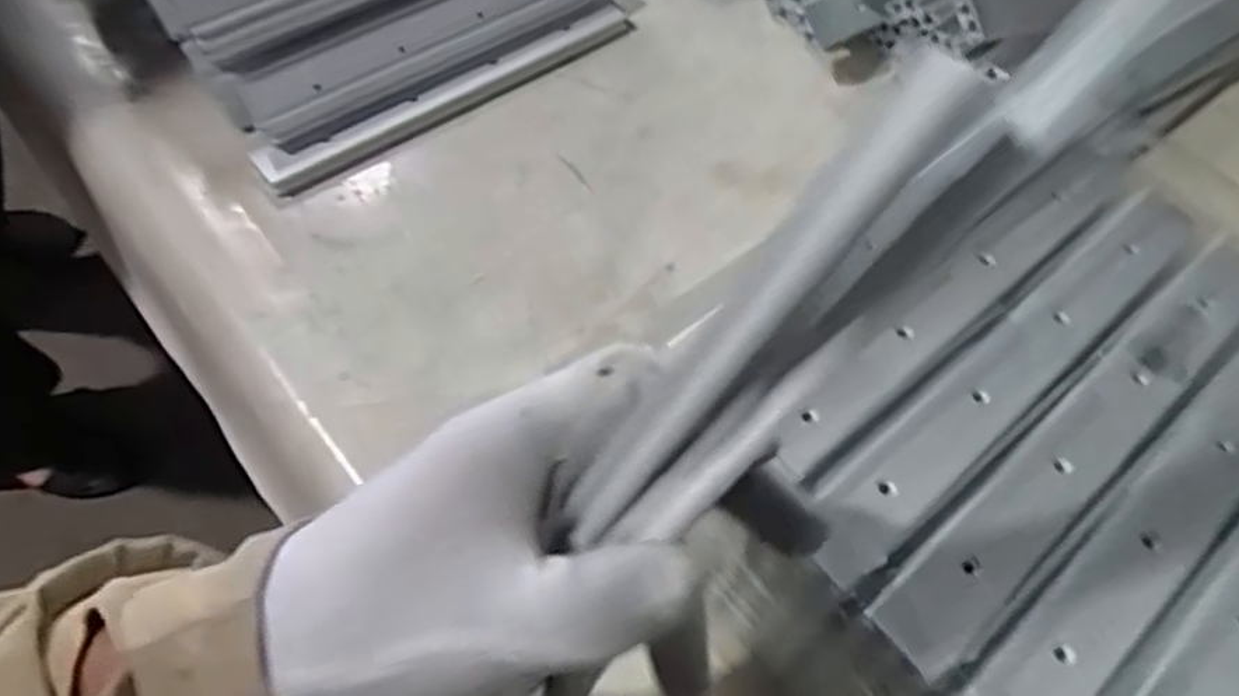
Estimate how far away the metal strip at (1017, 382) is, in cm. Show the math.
Opposite edges: (817, 560), (1180, 212)
Real size: about 20.9 cm
Size in pixels = sqrt((1180 - 817)^2 + (560 - 212)^2) = 503 px
Focal length: about 920 px
Distance from the camera = focal length * real size / size in pixels = 920 * 20.9 / 503 = 38.2 cm
